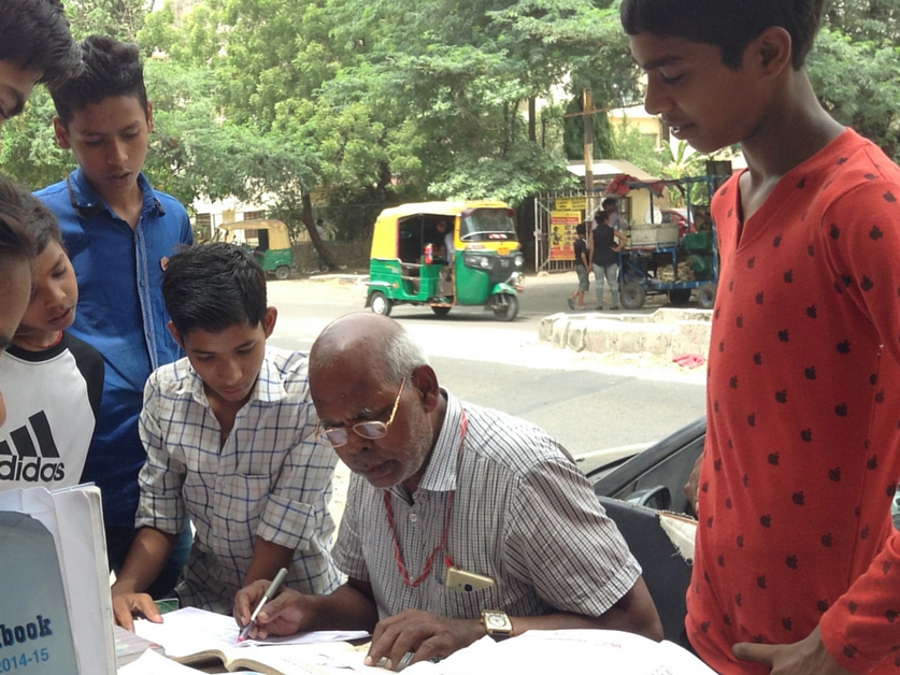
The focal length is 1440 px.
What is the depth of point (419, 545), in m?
1.946
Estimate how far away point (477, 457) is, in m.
1.893
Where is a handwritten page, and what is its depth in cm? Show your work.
Location: (218, 632)
Endpoints: (133, 630), (366, 635)
Size in pixels = √((366 - 133)² + (635 - 630)²) = 233 px
Actual size ≈ 31.0 cm
Distance from the camera = focal length · actual size / size in pixels = 1440 · 31.0 / 233 = 191.6 cm
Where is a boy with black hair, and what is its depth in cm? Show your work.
Location: (116, 268)
Endpoints: (97, 36), (155, 592)
Size in pixels = √((155 - 97)² + (592 - 36)²) = 559 px
Actual size ≈ 88.9 cm
Distance from the camera = focal length · actual size / size in pixels = 1440 · 88.9 / 559 = 229.0 cm
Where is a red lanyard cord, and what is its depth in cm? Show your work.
Location: (444, 527)
Endpoints: (405, 584), (463, 411)
Size in pixels = √((463 - 405)² + (584 - 411)²) = 182 px
Actual size ≈ 24.7 cm
Distance from the camera = focal length · actual size / size in pixels = 1440 · 24.7 / 182 = 195.4 cm
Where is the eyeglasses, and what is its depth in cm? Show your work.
Location: (360, 426)
Endpoints: (322, 442), (402, 398)
Size in pixels = √((402 - 322)² + (442 - 398)²) = 91 px
Actual size ≈ 12.1 cm
Distance from the camera = focal length · actual size / size in pixels = 1440 · 12.1 / 91 = 191.5 cm
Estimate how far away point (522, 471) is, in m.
1.855
